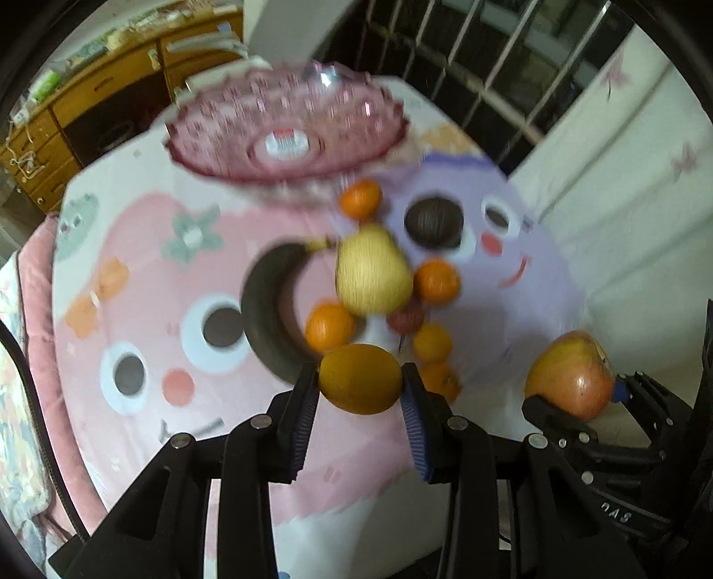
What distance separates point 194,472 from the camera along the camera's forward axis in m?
0.055

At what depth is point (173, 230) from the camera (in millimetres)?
237

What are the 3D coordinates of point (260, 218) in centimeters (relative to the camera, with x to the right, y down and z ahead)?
(-9.5, -8.4, 25.7)

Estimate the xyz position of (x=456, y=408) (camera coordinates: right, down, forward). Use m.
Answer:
(0.093, 0.098, 0.227)

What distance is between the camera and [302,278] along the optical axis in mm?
243

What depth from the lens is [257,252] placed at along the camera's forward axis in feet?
0.804

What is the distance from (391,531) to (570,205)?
46.6 cm

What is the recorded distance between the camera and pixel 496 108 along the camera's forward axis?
1.272 feet

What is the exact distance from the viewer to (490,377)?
24.3 centimetres

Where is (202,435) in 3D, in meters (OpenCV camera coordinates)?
(-0.126, 0.111, 0.183)

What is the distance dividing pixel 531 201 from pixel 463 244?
174 millimetres

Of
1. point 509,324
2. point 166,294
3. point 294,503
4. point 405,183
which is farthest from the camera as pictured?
point 405,183

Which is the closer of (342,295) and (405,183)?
(342,295)

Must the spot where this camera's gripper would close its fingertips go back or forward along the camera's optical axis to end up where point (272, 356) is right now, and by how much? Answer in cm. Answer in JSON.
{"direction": "forward", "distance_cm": 6.3}

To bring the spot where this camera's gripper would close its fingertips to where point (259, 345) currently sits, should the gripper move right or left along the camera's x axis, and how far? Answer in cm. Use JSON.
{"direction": "left", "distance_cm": 7.1}

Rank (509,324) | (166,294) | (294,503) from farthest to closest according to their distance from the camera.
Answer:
(509,324) → (166,294) → (294,503)

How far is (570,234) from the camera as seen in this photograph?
30.1cm

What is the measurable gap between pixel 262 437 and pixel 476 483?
2.28 inches

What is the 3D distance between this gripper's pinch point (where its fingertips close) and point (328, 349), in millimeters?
73

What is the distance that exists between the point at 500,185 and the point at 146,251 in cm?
47.2

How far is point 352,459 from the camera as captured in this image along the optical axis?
0.652ft

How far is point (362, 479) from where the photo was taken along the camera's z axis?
0.637ft

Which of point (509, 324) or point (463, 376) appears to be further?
point (509, 324)

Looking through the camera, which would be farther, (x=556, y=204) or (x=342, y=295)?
(x=556, y=204)

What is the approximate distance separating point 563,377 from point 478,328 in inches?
5.43

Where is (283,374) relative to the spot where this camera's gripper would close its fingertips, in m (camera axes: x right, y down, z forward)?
(-0.053, 0.019, 0.063)

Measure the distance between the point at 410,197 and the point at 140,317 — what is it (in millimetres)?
317
